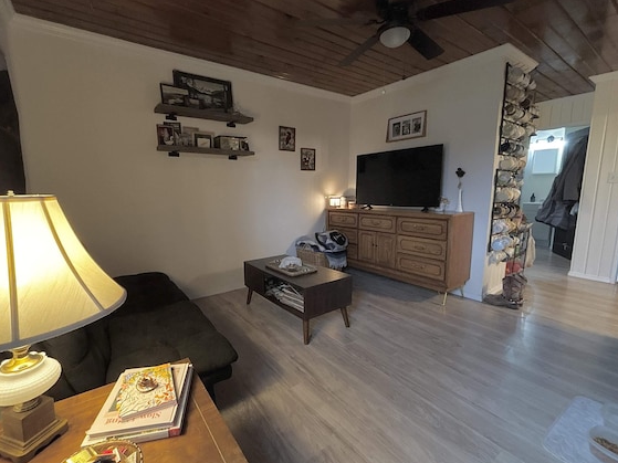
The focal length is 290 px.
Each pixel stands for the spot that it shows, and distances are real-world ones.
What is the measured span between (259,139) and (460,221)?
2238mm

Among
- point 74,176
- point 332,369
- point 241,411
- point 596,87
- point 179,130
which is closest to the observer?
point 241,411

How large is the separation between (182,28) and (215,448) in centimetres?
270

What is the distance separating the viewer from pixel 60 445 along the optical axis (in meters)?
0.69

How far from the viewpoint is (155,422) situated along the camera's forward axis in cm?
73

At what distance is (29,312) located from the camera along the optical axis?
524 millimetres

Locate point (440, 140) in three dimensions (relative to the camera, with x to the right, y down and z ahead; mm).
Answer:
(1386, -964, 3170)

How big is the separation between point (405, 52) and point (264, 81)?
1.45 m

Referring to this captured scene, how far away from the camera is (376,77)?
3358 mm

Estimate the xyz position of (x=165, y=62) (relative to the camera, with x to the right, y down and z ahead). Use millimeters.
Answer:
(-1306, -1529, 2579)

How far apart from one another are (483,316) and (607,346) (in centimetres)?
75

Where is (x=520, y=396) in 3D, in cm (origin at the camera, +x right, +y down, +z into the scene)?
(116, 91, 166)

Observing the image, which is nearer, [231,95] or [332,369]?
[332,369]

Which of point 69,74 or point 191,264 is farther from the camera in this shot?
point 191,264

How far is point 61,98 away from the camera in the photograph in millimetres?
2169

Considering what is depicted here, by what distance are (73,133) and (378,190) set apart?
3043mm

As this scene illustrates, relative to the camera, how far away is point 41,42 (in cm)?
206

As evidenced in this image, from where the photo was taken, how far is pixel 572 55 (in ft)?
9.23

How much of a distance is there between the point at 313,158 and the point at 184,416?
335 centimetres

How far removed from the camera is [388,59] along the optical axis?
9.39 feet

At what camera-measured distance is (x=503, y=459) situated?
1281mm

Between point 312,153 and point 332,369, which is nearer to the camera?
point 332,369

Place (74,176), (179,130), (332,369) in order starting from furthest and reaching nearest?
(179,130) > (74,176) > (332,369)
